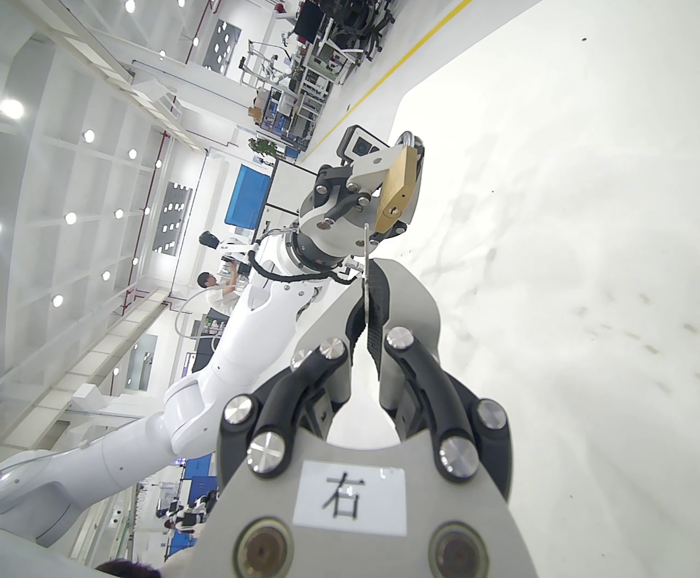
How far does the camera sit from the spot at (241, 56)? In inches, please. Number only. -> 232.8
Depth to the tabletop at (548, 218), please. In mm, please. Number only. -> 246
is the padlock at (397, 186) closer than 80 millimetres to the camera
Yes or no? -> no
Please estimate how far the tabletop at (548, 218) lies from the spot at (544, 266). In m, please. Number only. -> 0.049
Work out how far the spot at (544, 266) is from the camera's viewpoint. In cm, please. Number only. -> 23.7
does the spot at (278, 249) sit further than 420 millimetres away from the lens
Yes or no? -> no
